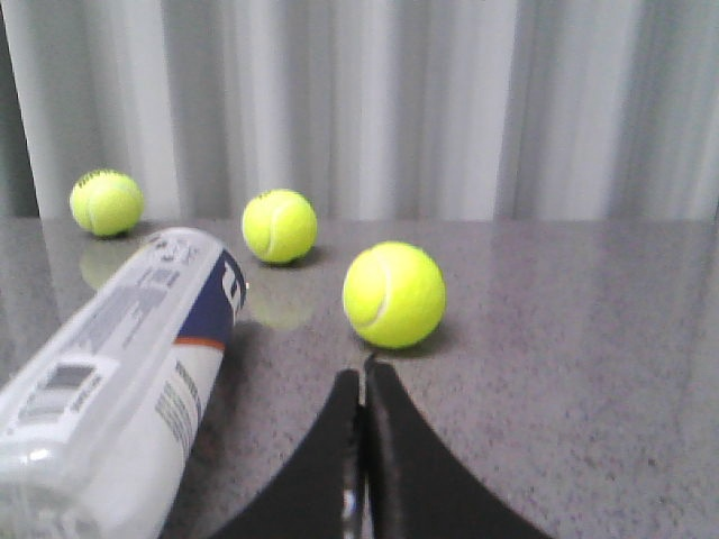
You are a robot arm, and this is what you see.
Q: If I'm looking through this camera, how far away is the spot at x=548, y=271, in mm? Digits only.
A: 500
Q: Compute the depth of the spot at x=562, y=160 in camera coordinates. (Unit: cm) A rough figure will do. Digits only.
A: 67
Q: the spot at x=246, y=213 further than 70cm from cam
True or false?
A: False.
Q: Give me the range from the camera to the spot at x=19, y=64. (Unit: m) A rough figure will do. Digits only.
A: 0.61
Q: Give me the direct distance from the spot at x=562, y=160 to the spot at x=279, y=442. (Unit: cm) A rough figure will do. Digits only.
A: 53
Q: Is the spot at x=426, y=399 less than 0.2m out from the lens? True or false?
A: False.
